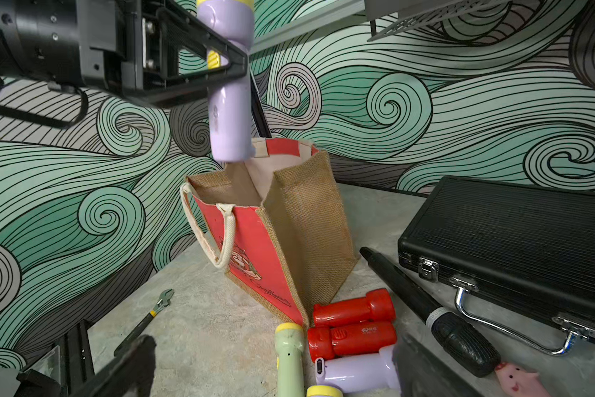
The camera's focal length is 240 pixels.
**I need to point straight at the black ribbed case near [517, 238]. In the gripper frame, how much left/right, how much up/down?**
It's 34.9 cm right and 9.5 cm down in the gripper's frame.

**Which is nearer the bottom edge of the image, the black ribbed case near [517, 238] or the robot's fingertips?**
The robot's fingertips are nearer the bottom of the image than the black ribbed case near [517, 238].

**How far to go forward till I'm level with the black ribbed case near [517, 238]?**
22.7 cm or so.

